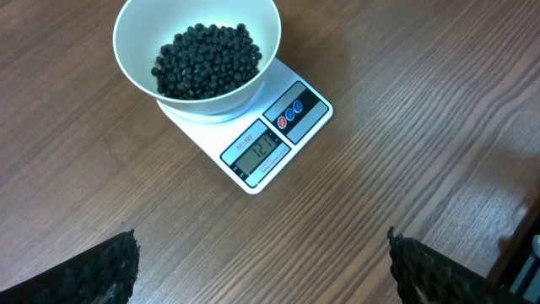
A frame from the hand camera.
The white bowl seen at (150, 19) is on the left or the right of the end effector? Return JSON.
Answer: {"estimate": "left"}
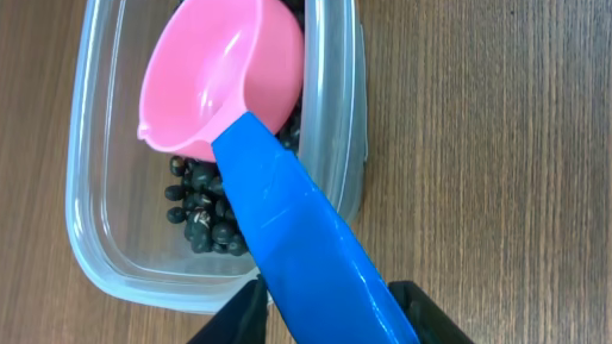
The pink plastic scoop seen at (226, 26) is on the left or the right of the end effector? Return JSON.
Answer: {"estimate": "left"}
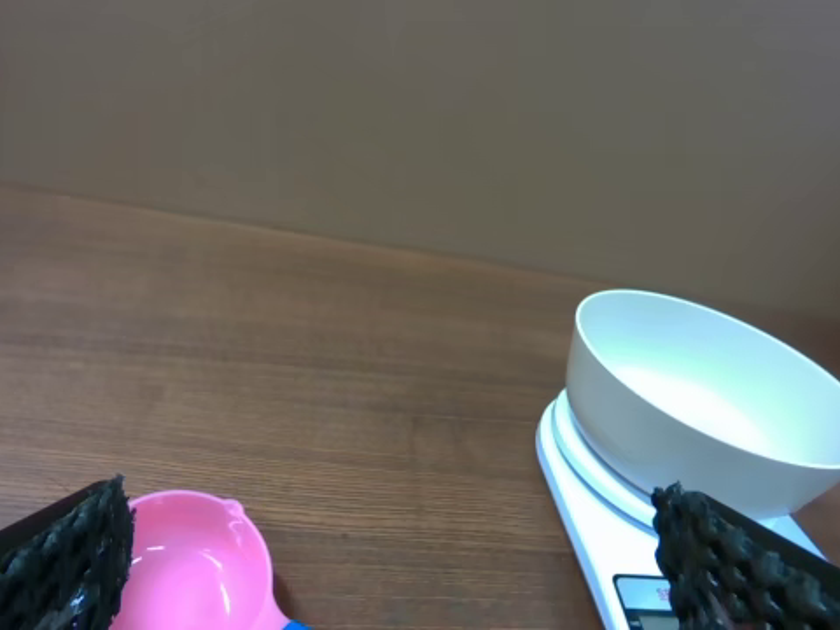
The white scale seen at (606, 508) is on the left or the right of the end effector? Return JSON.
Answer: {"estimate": "right"}
